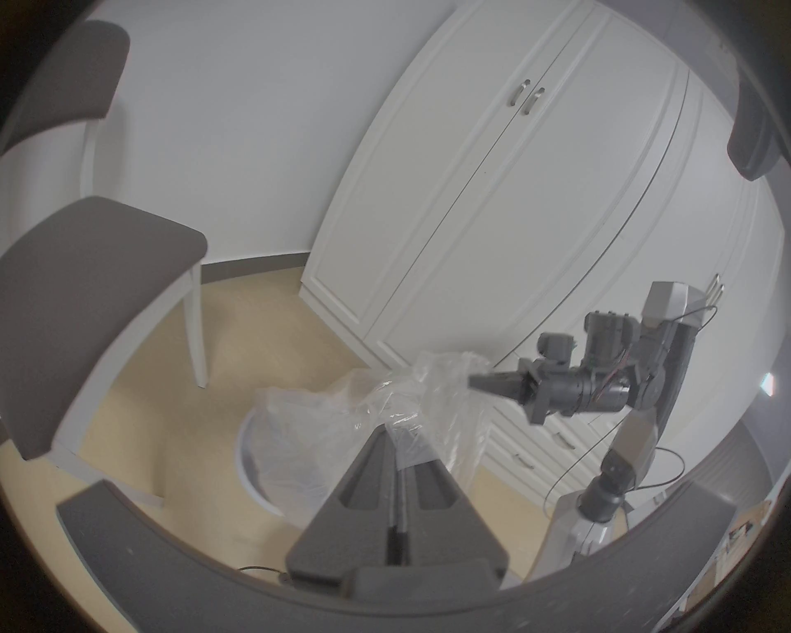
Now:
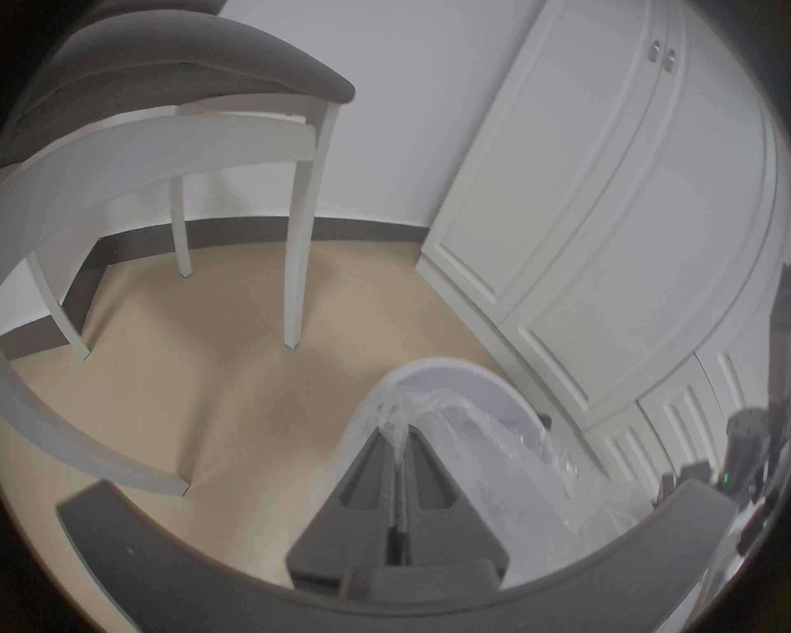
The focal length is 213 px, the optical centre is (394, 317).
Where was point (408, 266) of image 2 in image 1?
[292, 293]
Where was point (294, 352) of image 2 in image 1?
[206, 390]
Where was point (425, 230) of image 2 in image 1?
[305, 255]
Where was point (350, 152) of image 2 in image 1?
[229, 205]
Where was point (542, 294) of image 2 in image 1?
[389, 316]
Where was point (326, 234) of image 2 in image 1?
[217, 276]
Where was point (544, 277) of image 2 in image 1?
[389, 304]
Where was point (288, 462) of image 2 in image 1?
[221, 467]
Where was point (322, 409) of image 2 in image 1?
[235, 428]
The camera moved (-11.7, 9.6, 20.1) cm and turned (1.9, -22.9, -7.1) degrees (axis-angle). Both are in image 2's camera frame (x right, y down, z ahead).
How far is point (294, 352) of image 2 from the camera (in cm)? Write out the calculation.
Match in image 1: (206, 390)
Lens distortion: too large to triangulate
Depth by eye ≈ 41.3 cm
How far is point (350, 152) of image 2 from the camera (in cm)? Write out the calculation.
Match in image 1: (229, 205)
Lens distortion: too large to triangulate
Depth by eye ≈ 55.5 cm
